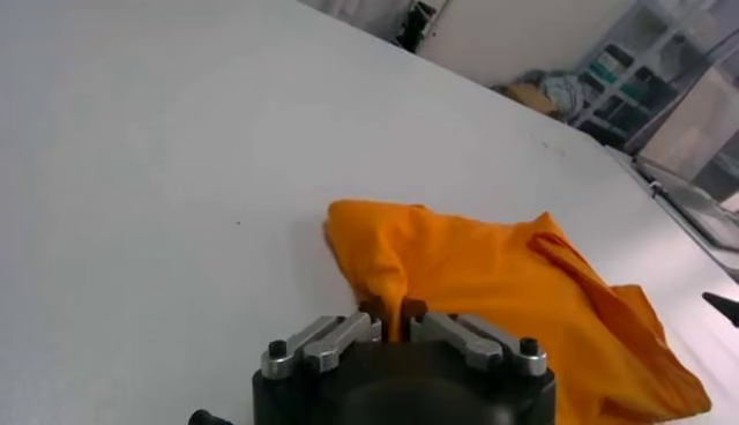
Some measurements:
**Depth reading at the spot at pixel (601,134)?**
~2.575 meters

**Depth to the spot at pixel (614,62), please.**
~2.310 meters

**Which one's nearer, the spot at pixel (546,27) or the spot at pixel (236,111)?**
the spot at pixel (236,111)

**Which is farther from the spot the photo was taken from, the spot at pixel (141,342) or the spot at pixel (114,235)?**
the spot at pixel (114,235)

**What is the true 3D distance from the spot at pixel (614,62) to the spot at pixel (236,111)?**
~2.713 meters

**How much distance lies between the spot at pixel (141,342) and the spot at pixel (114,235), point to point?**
~0.056 meters

